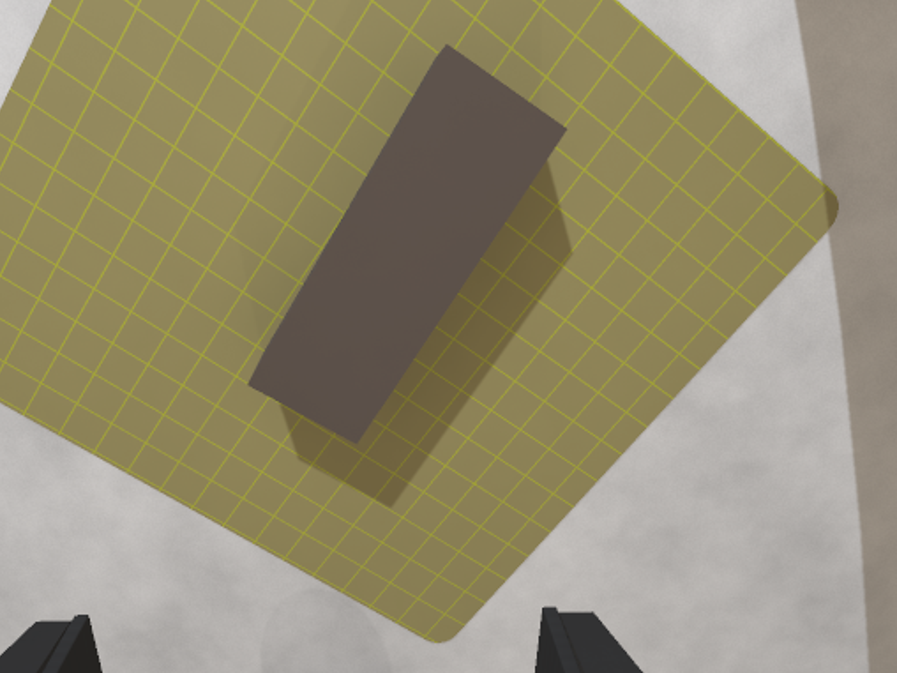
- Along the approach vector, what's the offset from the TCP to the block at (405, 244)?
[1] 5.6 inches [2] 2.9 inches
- 1
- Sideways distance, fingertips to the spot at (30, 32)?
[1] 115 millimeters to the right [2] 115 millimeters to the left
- 2
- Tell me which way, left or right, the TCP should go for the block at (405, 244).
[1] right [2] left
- 1
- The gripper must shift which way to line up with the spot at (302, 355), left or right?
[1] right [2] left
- 2
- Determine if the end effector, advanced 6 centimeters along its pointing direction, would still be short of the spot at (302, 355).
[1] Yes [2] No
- 1
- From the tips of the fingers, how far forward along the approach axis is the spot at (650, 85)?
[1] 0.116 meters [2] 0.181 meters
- 2
